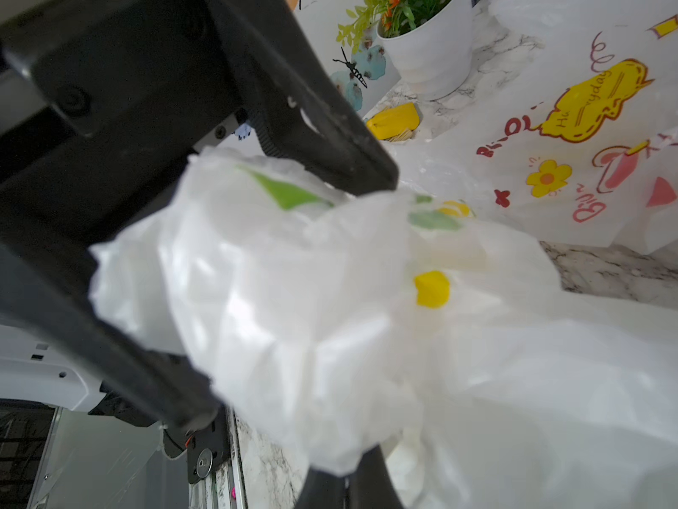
**Depth estimate for point 671,181, please.
[1] 19.3 cm [2] 5.4 cm [3] 10.3 cm**
1

**Find the depth of point 120,76.
[1] 15.6 cm [2] 7.2 cm**
2

**the depth at point 117,459?
[1] 49.1 cm [2] 29.3 cm**
1

**Estimate how far from the lens point 56,399 is.
[1] 28.5 cm [2] 43.3 cm**
1

**How far does point 671,181 sit from point 386,124?
[1] 20.2 cm [2] 34.3 cm**
2

